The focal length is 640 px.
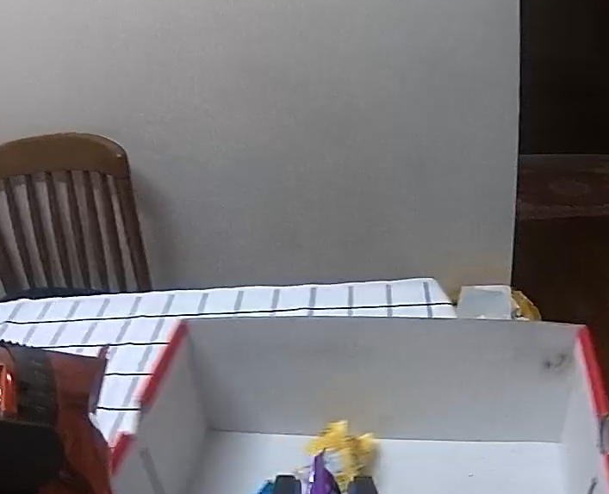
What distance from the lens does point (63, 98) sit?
4.148ft

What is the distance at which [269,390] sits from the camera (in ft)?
1.508

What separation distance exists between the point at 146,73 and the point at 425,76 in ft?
1.817

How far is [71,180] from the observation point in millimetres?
1306

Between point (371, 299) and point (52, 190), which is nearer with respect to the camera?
point (371, 299)

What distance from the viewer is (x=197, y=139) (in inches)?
51.48

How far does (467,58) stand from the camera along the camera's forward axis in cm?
121.8

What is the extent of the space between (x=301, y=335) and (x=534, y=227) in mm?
2143

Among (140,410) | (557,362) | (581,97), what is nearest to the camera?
(140,410)

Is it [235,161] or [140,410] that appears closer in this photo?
[140,410]

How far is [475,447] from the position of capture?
444 millimetres

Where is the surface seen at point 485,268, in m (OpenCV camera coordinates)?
(0.413, 0.044, 1.432)

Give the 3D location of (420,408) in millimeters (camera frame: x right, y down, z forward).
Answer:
(83, 115, 444)

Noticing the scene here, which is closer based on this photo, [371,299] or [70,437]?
[70,437]

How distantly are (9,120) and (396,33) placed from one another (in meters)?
0.825

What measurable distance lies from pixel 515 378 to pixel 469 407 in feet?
0.136

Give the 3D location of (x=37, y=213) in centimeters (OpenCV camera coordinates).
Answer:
(-59.7, -9.0, 135.6)

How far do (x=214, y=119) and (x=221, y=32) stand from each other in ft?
0.597

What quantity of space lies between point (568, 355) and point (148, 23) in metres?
1.064

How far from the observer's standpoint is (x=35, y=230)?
137.2 centimetres

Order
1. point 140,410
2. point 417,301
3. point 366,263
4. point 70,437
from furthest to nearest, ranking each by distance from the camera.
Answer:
point 366,263
point 417,301
point 140,410
point 70,437

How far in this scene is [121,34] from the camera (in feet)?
3.951

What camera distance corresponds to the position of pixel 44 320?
0.673 metres
